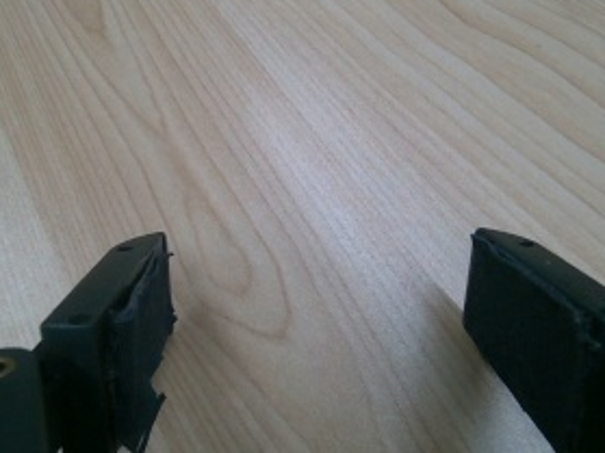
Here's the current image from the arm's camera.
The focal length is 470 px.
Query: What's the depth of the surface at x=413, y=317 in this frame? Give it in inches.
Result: 4.2
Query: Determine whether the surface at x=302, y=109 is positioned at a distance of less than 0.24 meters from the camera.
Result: Yep.
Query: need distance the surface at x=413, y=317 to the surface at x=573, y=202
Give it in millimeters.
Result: 55
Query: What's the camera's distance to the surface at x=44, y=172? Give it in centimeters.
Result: 12.2
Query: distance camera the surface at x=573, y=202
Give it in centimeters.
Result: 12.4
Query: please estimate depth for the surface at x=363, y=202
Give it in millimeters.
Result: 121
